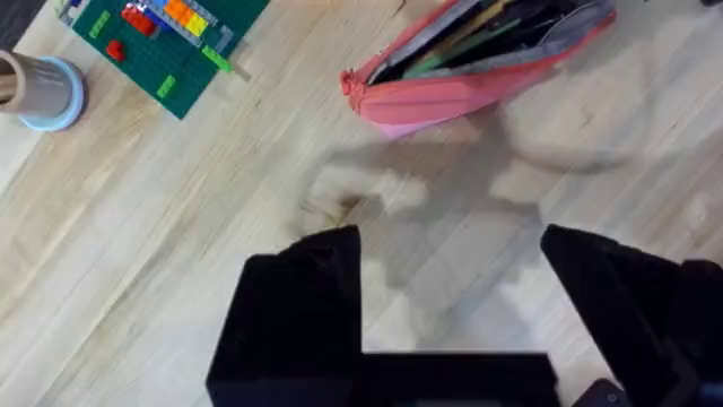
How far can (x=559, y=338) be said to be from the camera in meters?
0.400

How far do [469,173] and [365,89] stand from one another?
13.6 centimetres

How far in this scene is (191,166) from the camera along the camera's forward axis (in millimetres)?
436

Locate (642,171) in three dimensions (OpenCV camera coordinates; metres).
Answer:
(0.267, -0.034, 0.386)

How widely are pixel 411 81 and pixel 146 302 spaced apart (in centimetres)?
36.1

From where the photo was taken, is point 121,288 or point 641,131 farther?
point 121,288

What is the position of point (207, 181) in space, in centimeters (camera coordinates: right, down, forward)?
(-16.0, -2.8, 43.5)

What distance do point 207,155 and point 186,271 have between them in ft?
0.414

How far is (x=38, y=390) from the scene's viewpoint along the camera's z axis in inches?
18.33

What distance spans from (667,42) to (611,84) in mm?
60

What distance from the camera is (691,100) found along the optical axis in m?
0.379

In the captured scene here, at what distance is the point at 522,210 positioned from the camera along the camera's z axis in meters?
0.400

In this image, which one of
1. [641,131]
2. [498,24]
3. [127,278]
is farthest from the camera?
[127,278]

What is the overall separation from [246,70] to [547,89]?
0.299 metres

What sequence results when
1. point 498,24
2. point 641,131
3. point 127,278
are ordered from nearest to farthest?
point 498,24 < point 641,131 < point 127,278

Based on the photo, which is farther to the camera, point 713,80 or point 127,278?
point 127,278

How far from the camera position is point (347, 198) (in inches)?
16.48

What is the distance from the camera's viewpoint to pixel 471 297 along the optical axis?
0.408m

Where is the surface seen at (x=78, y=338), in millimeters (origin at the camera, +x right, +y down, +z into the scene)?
(-312, 146, 458)

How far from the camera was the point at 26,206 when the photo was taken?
0.460 meters

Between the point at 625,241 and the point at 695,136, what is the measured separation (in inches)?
4.50

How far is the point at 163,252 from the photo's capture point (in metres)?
0.443

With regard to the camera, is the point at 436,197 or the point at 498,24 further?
the point at 436,197
